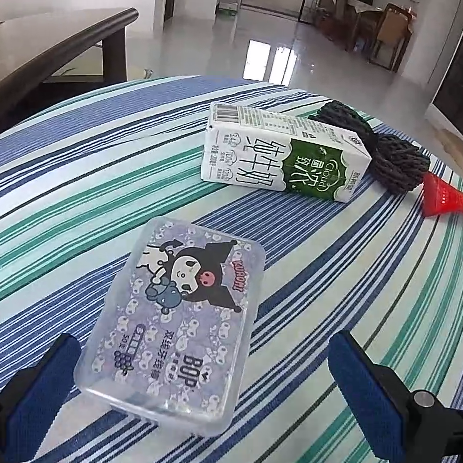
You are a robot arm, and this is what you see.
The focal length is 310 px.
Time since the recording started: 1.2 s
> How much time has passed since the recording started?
1.2 seconds
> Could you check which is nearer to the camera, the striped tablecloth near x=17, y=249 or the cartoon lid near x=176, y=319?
The cartoon lid.
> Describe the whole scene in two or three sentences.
A table covered with a striped cloth holds a plastic case with a cartoon character on it, a white and green carton, a dark bundled item and something red near the right edge. The dark tips of a gripper reach in from the bottom corners. Behind the table is a room with a shiny pale floor and some wooden furniture.
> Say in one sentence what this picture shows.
A gripper is held over a striped tablecloth with a cartoon-decorated plastic case, a carton and a few other items on it.
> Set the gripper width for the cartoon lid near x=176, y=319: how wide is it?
5.8 cm.
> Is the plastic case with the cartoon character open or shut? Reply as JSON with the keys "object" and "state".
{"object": "plastic case", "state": "shut"}
